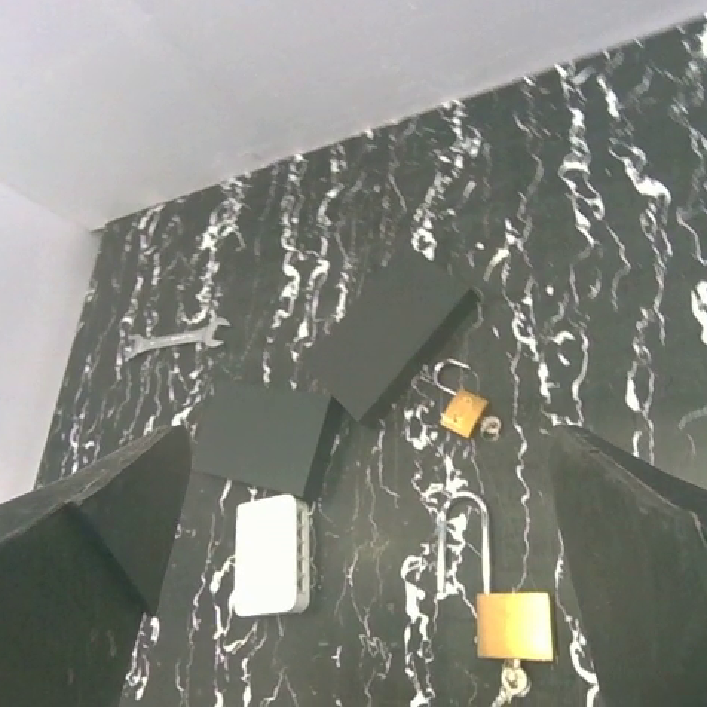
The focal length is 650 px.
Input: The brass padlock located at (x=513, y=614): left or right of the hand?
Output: right
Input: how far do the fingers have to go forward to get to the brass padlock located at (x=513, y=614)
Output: 74 millimeters
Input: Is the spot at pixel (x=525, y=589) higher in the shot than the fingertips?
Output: no
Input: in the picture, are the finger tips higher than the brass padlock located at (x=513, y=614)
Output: yes
